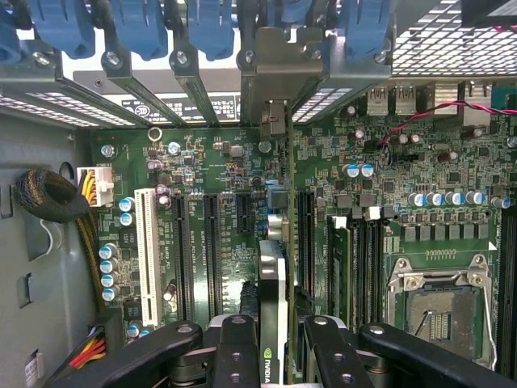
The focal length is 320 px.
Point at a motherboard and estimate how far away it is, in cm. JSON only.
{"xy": [396, 222], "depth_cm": 21.6}
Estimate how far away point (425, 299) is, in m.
0.220
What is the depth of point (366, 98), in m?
0.193
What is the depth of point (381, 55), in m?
0.098
